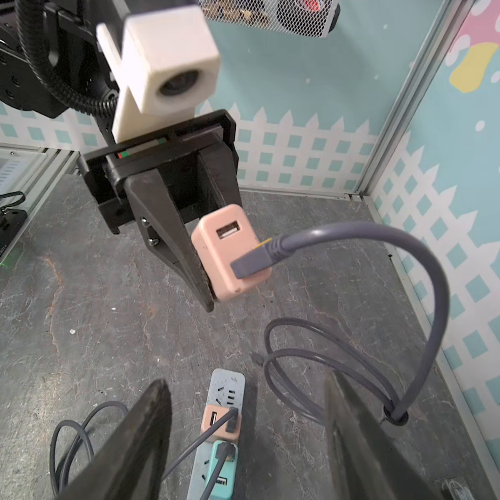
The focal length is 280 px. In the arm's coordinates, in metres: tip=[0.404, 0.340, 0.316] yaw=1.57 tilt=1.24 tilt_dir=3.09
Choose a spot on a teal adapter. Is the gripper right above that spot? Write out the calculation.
Teal adapter: pixel (226, 472)
Going straight down, the gripper lands at: (204, 484)
Gap right in the image ~ 0.020 m
Gap up in the image ~ 0.009 m
Image right, in the arm's axes = (cos(yaw), sin(yaw)) = (cos(1.57), sin(1.57)) = (0.001, 1.000)
Image up, in the arm's axes = (-sin(yaw), cos(yaw)) = (-1.000, 0.001)
Move = gap right * image right + gap up * image up = 0.020 * (0.001, 1.000) + 0.009 * (-1.000, 0.001) = (-0.009, 0.020) m
New position = tip + move = (0.404, 0.340) + (-0.009, 0.020) = (0.395, 0.360) m
Distance to move = sqrt((-0.009)**2 + 0.020**2) = 0.022 m
Lined up (within 0.02 m)? 0.022 >= 0.02, so no
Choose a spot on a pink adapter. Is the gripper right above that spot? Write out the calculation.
Pink adapter: pixel (221, 433)
Going straight down, the gripper lands at: (204, 484)
Gap right in the image ~ 0.015 m
Gap up in the image ~ 0.042 m
Image right, in the arm's axes = (cos(yaw), sin(yaw)) = (cos(1.57), sin(1.57)) = (0.001, 1.000)
Image up, in the arm's axes = (-sin(yaw), cos(yaw)) = (-1.000, 0.001)
Move = gap right * image right + gap up * image up = 0.015 * (0.001, 1.000) + 0.042 * (-1.000, 0.001) = (-0.042, 0.015) m
New position = tip + move = (0.404, 0.340) + (-0.042, 0.015) = (0.362, 0.355) m
Distance to move = sqrt((-0.042)**2 + 0.015**2) = 0.045 m
Lined up (within 0.02 m)? 0.045 >= 0.02, so no
